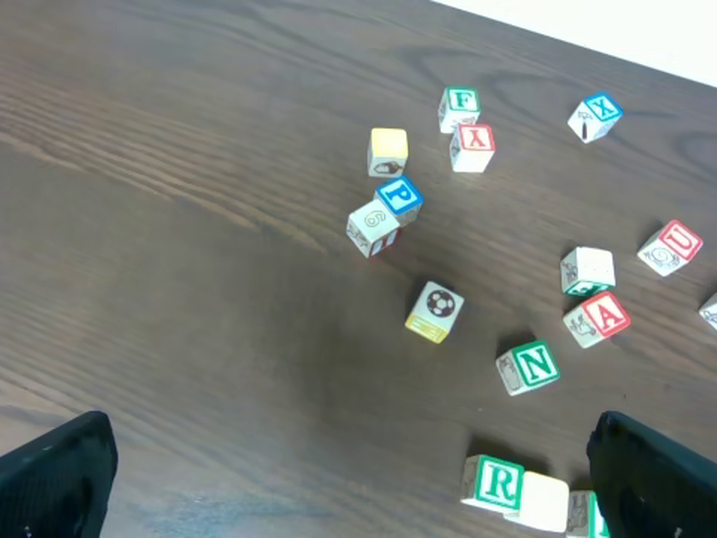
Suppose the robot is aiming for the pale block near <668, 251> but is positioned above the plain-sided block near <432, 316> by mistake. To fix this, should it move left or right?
right
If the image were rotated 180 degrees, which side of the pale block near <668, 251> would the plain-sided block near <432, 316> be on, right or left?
right
